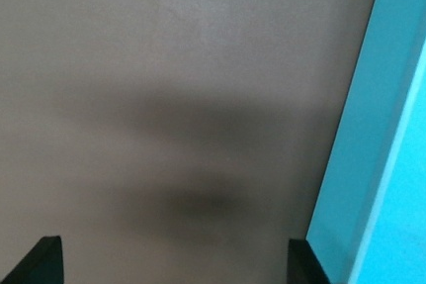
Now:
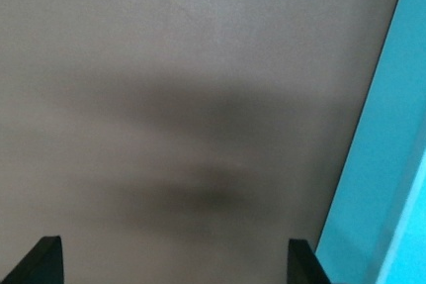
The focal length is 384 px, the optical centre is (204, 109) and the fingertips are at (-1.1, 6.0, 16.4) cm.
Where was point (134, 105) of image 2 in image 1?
[128, 106]
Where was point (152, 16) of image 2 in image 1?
[142, 17]
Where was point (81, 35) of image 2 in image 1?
[75, 37]
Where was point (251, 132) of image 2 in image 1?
[240, 132]
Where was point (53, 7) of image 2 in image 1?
[48, 11]
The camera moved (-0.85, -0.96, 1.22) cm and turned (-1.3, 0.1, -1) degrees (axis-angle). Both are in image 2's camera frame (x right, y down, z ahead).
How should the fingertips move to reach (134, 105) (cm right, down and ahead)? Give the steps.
Same point in image 1: (128, 106)
Lens distortion: small
Without the rotation = (128, 106) rotated by (1.3, -0.1, 1) degrees = (127, 96)
Parallax in y = 96 - 105 = -9 px, too small to triangulate
Depth by eye ≈ 27.8 cm
Right of the camera = (x - centre x) · depth / focal length = (134 - 204) · 27.8 / 384 = -5.1 cm
Down from the camera = (y - centre y) · depth / focal length = (105 - 109) · 27.8 / 384 = -0.3 cm
Offset = (right, down, depth) - fingertips = (-5.1, -0.3, 27.8) - (-1.1, 6.0, 16.4) = (-4.0, -6.3, 11.4) cm
Between the fingers? no
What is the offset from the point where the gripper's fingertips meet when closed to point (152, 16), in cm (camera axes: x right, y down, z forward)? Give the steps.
Same point in image 1: (142, 17)
Lens distortion: small
Without the rotation = (142, 17) rotated by (1.3, -0.1, 1) degrees = (143, 7)
Parallax in x = 143 - 152 = -9 px, too small to triangulate
Depth by eye ≈ 26.7 cm
Right of the camera = (x - centre x) · depth / focal length = (152 - 204) · 26.7 / 384 = -3.6 cm
Down from the camera = (y - centre y) · depth / focal length = (16 - 109) · 26.7 / 384 = -6.5 cm
Offset = (right, down, depth) - fingertips = (-3.6, -6.5, 26.7) - (-1.1, 6.0, 16.4) = (-2.5, -12.5, 10.3) cm
Between the fingers? no
